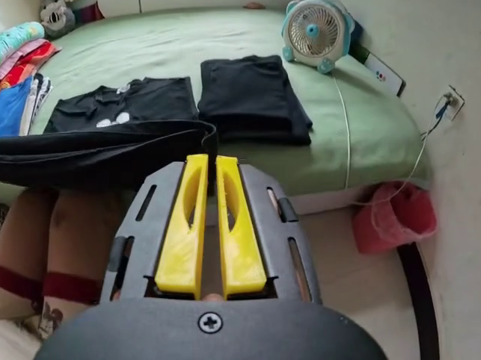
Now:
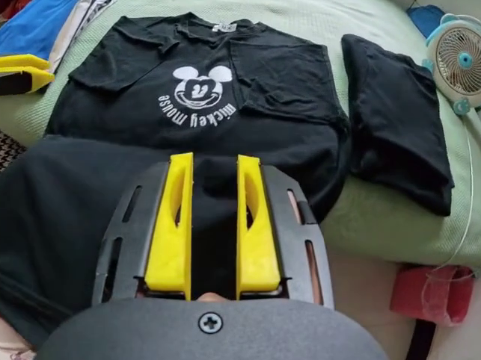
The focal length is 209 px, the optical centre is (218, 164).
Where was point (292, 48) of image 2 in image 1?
[166, 86]
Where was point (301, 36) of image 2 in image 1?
[173, 76]
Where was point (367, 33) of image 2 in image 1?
[232, 50]
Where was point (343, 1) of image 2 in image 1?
[218, 32]
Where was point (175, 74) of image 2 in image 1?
[98, 126]
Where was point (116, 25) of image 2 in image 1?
[56, 107]
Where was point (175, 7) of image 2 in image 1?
[92, 84]
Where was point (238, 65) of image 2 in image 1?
[132, 109]
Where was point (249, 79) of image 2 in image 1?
[139, 115]
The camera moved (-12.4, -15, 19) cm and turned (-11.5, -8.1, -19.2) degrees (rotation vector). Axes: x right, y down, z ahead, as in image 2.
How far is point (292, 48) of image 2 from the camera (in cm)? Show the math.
In image 1: (166, 86)
Lens distortion: too large to triangulate
Depth by eye ≈ 38.5 cm
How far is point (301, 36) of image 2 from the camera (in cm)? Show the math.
In image 1: (173, 76)
Lens distortion: too large to triangulate
Depth by eye ≈ 41.5 cm
